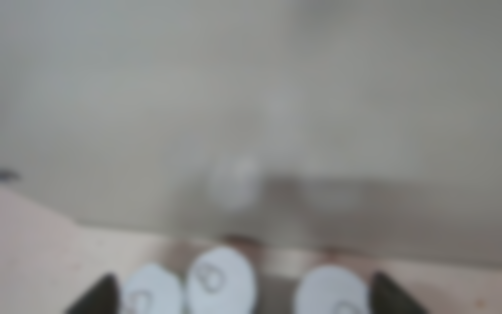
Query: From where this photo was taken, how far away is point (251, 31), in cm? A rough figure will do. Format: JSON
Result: {"value_cm": 9}
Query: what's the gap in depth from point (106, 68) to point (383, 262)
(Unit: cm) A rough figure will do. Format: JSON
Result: {"value_cm": 22}
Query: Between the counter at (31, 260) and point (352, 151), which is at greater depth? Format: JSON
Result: {"value": "counter at (31, 260)"}
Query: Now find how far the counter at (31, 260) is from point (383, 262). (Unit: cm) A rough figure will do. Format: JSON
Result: {"value_cm": 48}
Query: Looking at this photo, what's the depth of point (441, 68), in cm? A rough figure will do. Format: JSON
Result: {"value_cm": 9}
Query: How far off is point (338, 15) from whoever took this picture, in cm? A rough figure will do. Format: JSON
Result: {"value_cm": 8}
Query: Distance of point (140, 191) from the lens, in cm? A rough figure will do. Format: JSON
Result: {"value_cm": 24}
